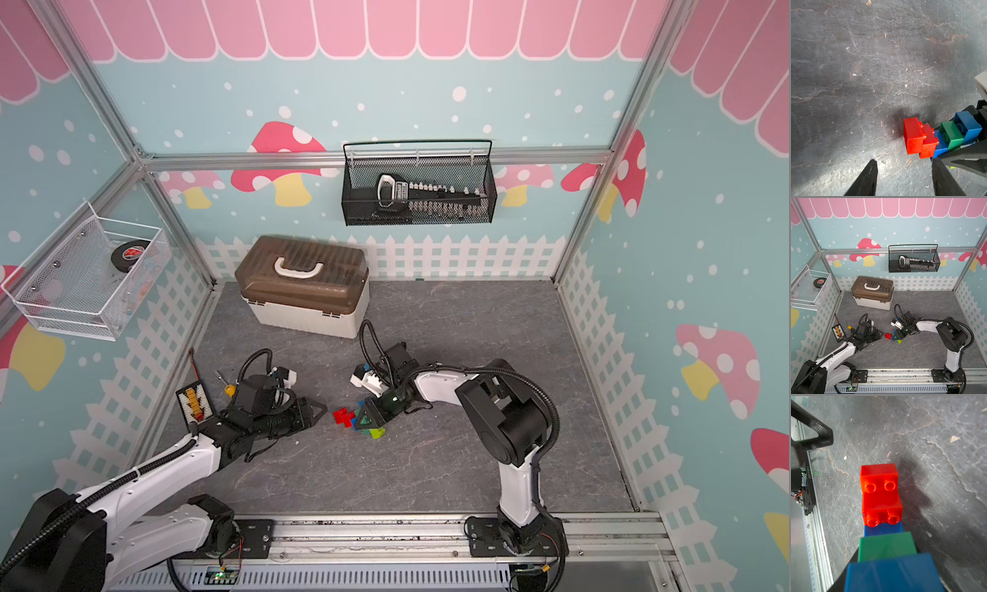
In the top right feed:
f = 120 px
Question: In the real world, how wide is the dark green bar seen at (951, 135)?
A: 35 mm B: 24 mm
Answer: B

